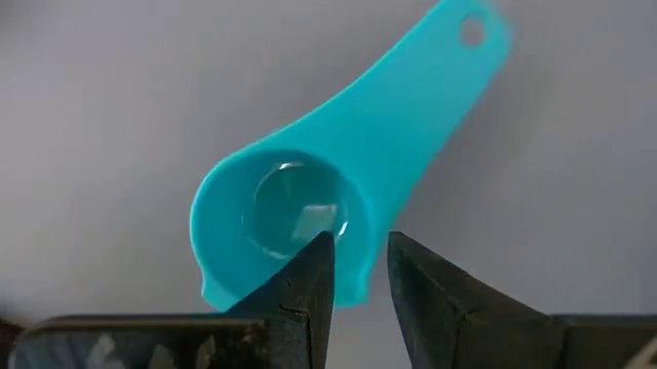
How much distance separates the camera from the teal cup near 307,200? 127 millimetres
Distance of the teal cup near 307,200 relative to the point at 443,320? 73 millimetres
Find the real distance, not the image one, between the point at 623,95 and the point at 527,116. 41 millimetres
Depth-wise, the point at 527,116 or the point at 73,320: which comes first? the point at 73,320
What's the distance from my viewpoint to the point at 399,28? 133 millimetres
